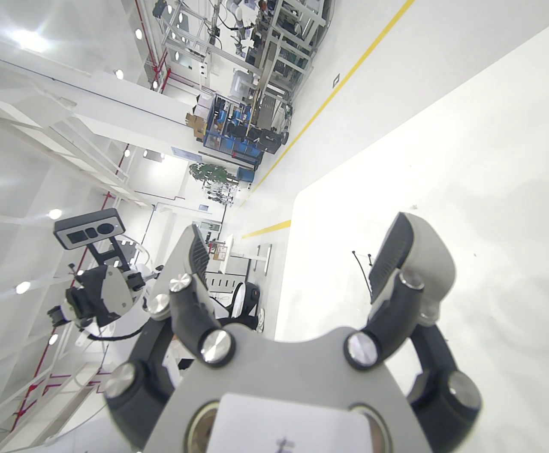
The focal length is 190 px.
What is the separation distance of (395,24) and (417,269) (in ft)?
7.338

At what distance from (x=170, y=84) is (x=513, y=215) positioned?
7.530 metres

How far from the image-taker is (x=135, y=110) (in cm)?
459.4

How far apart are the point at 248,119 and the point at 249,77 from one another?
83.5 cm

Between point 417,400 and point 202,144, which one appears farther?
point 202,144

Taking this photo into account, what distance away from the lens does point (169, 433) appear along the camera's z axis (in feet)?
0.150

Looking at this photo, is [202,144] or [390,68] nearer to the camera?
[390,68]

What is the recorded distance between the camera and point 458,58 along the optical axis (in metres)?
0.995

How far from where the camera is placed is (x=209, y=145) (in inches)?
205.26

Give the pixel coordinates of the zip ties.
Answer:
(362, 270)

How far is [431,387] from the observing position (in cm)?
6.4

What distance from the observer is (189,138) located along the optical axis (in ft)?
16.694

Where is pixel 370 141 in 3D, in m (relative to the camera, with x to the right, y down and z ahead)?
(0.617, -0.551, 1.482)

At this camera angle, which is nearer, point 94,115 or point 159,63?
point 94,115

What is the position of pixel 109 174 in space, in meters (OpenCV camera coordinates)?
(-5.070, -1.052, 5.335)

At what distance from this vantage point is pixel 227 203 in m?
7.056

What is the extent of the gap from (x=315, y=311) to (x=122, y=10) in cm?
768.8

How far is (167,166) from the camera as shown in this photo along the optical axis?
6.532m
